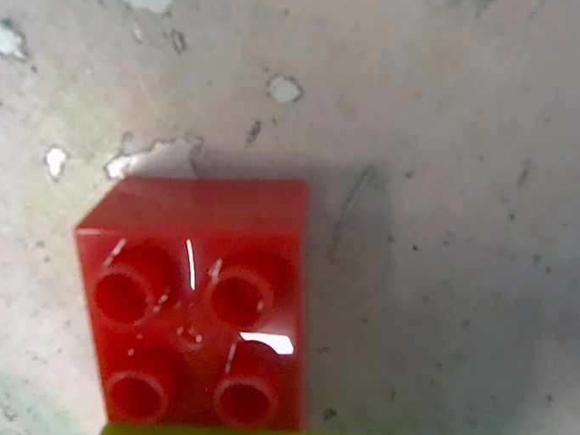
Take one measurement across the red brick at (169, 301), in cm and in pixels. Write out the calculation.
Physical size ≈ 3.1 cm
Edges: (86, 300), (303, 305)
Size in the image = √((303 - 86)² + (305 - 300)²) = 217 px
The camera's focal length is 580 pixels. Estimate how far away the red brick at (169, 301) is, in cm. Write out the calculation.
Depth = focal length × physical size / size in the image = 580 × 3.1 / 217 = 8.3 cm
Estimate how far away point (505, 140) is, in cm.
9.1
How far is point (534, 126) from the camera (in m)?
0.090
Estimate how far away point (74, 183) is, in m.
0.099
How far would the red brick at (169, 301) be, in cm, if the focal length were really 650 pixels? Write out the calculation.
Depth = focal length × physical size / size in the image = 650 × 3.1 / 217 = 9.3 cm
